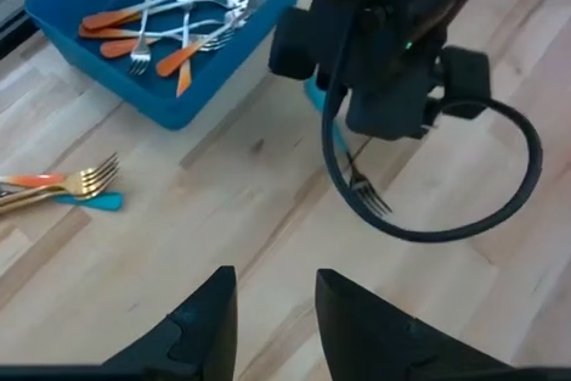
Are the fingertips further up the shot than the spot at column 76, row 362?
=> yes
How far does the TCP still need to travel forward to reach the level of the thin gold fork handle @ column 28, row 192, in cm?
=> 26.2cm
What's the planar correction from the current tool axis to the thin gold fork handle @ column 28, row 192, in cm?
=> 21.5cm left, then 5.2cm down
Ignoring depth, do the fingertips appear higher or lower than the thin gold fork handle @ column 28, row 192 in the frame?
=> lower
